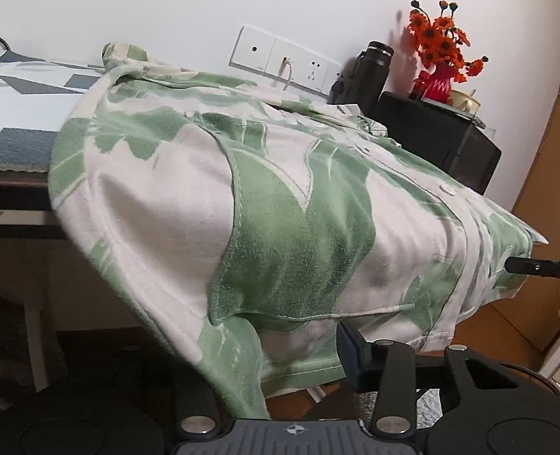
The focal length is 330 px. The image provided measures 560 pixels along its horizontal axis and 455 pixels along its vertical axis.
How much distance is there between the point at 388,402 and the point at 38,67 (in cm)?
51.4

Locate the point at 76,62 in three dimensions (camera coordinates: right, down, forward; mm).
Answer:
(-392, -323, 497)

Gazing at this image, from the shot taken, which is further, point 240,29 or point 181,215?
point 240,29

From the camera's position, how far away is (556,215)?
5.423 feet

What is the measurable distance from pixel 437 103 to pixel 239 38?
0.485 meters

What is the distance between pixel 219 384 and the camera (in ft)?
0.259

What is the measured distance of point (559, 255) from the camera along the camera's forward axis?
1620 millimetres

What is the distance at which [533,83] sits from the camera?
1327mm

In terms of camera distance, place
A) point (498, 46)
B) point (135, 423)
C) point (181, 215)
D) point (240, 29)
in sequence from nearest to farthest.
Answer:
1. point (135, 423)
2. point (181, 215)
3. point (240, 29)
4. point (498, 46)

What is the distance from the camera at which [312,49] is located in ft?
2.391

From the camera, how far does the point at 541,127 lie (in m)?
1.623

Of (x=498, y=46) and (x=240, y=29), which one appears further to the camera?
(x=498, y=46)

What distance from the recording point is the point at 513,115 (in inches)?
53.34

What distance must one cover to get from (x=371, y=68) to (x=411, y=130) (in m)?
0.188

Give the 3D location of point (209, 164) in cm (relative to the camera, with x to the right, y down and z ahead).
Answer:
(-2.3, -2.0, 10.4)

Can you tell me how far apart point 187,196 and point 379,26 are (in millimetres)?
923

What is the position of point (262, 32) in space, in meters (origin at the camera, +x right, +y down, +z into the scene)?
(-0.042, -0.434, 0.650)

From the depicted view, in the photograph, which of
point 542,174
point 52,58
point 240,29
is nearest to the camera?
point 52,58

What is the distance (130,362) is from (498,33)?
1590mm

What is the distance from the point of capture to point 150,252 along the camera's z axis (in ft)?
0.297

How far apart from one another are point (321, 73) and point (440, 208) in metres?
0.670

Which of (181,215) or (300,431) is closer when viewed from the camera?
(300,431)

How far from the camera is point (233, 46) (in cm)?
64.1
